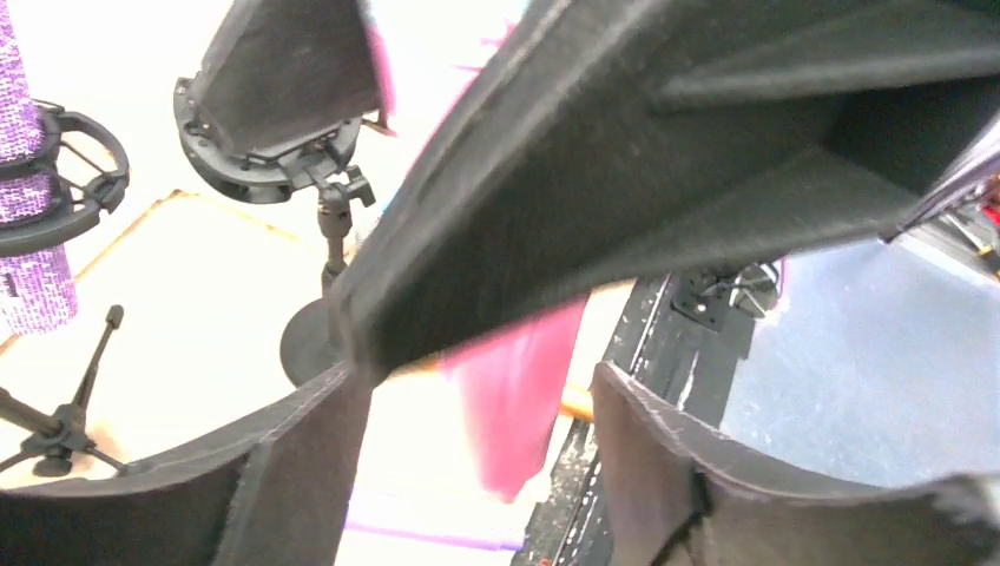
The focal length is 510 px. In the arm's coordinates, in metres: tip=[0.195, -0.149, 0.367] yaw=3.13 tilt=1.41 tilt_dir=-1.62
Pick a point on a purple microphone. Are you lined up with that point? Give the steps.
Purple microphone: at (35, 277)
Where the gripper would land if lowered straight down: (414, 526)
Gap right in the picture ~ -0.206 m
Gap up in the picture ~ 0.078 m
Picture right, in the arm's axes = (cos(yaw), sin(yaw)) = (cos(3.13), sin(3.13)) = (-1.000, 0.012)
Picture up, in the arm's axes = (-sin(yaw), cos(yaw)) = (-0.012, -1.000)
Move = gap right * picture right + gap up * picture up = -0.206 * (-1.000, 0.012) + 0.078 * (-0.012, -1.000) = (0.205, -0.080) m
Goal = tip + move = (0.195, -0.149) + (0.205, -0.080) = (0.400, -0.229) m
Distance to move = sqrt(0.205**2 + (-0.080)**2) = 0.220 m
Lined up (within 0.02 m)? 0.220 >= 0.02, so no
